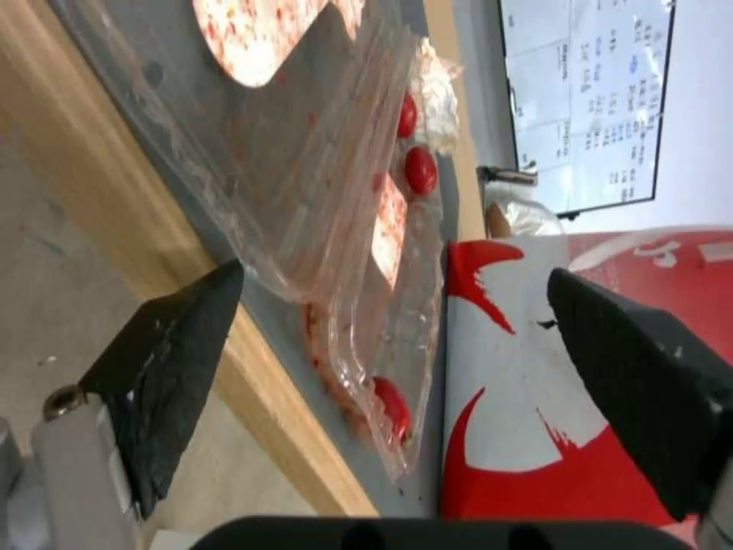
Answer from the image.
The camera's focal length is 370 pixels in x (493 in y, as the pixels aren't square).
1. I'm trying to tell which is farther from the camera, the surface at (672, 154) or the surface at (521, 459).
surface at (672, 154)
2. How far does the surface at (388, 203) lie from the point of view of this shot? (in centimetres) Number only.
23.3
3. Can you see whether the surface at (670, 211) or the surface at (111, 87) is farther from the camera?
surface at (670, 211)
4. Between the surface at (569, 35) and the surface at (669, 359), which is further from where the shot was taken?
surface at (569, 35)
